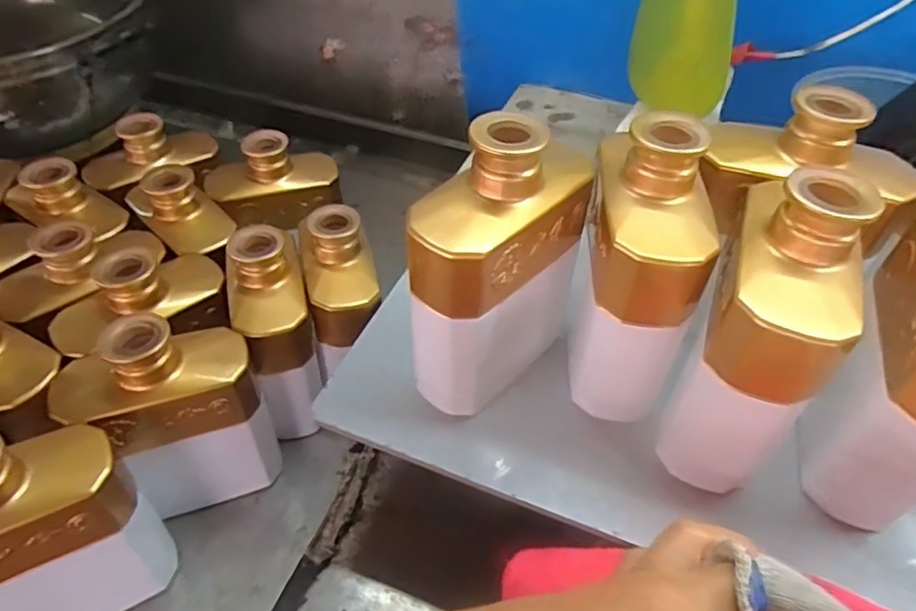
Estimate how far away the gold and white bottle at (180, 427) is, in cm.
39.5
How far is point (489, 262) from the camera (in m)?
0.298
